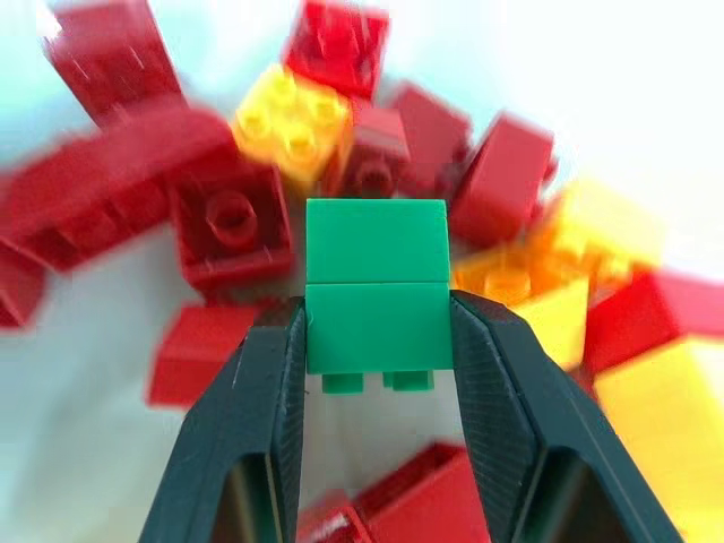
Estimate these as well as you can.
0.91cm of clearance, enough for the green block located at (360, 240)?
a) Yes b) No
b)
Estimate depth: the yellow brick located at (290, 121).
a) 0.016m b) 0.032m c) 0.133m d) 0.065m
c)
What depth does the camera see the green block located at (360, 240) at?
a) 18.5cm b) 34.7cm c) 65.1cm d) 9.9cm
d)
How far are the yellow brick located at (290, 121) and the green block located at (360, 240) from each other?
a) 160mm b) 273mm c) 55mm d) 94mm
c)
